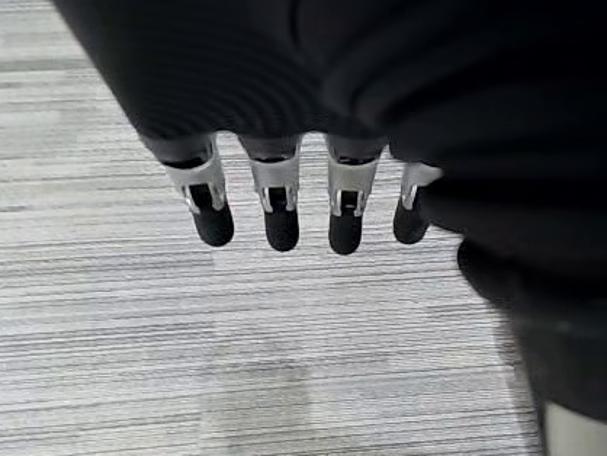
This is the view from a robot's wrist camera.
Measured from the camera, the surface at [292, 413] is 567 millimetres away.
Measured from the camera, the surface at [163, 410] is 574 millimetres away.
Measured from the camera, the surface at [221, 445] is 549 millimetres away.
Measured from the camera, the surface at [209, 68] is 69 millimetres away.
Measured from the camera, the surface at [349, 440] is 547 millimetres away.
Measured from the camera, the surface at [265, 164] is 136 millimetres away.
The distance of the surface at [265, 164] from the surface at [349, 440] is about 509 millimetres.
